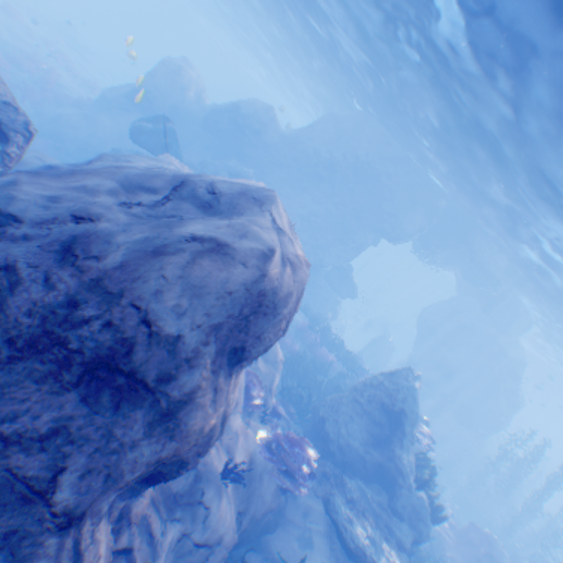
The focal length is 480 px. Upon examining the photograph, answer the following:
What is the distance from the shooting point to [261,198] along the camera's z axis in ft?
23.1

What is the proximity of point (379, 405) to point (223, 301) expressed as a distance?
10.7 meters

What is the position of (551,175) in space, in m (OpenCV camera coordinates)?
(9.27, -3.62, 15.14)

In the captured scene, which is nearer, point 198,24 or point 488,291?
point 488,291

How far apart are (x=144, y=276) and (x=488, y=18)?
11393mm

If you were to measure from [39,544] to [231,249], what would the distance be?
324cm

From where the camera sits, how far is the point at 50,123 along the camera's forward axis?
1012 inches

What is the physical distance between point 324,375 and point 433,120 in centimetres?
1260

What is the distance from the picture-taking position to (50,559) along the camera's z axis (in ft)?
15.7

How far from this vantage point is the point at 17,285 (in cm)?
503

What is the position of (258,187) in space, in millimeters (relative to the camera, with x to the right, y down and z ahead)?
(-315, -1440, 7277)

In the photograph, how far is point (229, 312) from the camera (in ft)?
18.7

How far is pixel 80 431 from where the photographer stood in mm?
4960

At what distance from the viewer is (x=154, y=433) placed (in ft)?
17.6

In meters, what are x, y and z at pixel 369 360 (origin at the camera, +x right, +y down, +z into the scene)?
(7.40, 6.36, 39.39)

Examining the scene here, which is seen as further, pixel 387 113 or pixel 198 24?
pixel 198 24

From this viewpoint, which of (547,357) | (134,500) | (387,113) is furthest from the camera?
(547,357)

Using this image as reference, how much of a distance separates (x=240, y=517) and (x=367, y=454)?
5.65 meters

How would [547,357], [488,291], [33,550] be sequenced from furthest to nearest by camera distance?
1. [547,357]
2. [488,291]
3. [33,550]

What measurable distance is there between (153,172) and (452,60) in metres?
12.1

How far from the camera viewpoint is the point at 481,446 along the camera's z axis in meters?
34.5

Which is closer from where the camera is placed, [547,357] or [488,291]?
[488,291]

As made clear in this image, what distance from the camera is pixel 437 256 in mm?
34594
